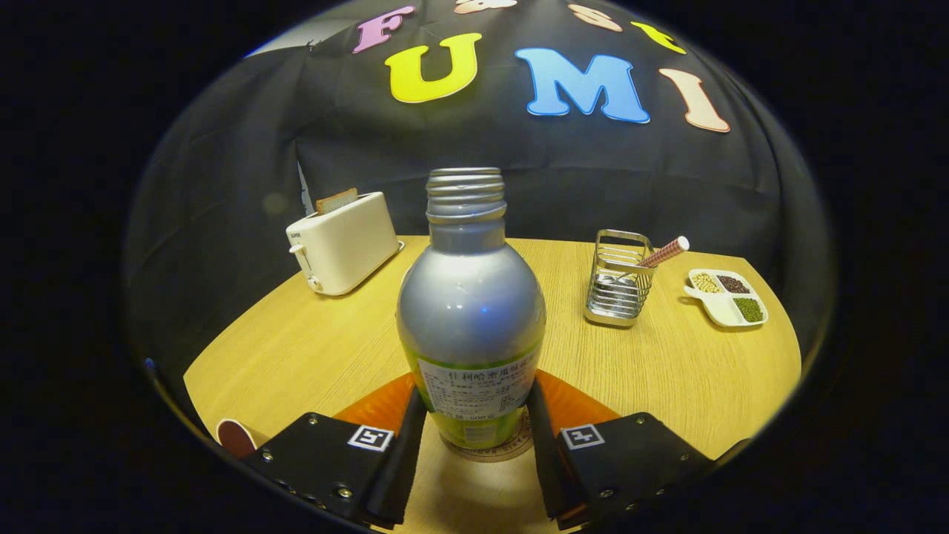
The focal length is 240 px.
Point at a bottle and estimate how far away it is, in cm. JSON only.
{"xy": [471, 311], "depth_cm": 7.2}
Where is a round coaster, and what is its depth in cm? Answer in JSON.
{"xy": [494, 455], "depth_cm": 13.3}
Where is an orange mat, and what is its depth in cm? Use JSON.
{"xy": [378, 404], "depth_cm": 9.3}
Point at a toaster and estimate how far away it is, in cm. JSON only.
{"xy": [345, 241], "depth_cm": 37.8}
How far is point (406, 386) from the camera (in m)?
0.115
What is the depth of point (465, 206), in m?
0.072
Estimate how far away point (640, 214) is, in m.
0.460
